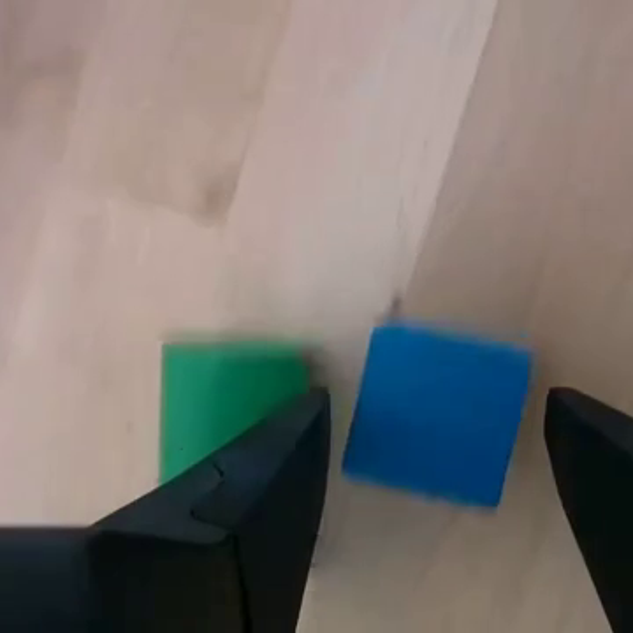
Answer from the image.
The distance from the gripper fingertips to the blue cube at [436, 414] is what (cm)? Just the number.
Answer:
0.9
